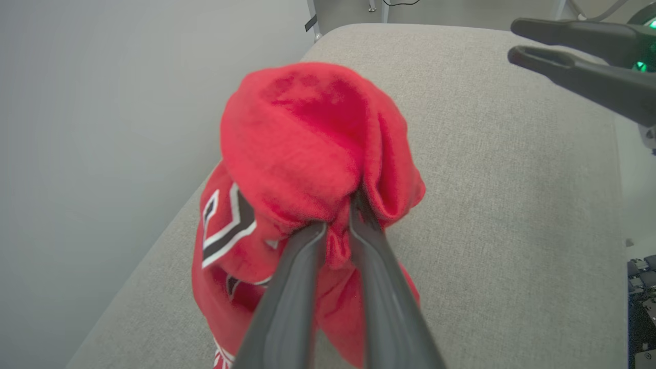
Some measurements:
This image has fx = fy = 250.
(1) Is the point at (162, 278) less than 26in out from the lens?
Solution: Yes
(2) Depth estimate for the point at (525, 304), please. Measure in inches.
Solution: About 8.4in.
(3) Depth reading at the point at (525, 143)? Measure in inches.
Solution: 11.8in, roughly.
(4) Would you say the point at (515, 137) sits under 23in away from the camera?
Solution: Yes
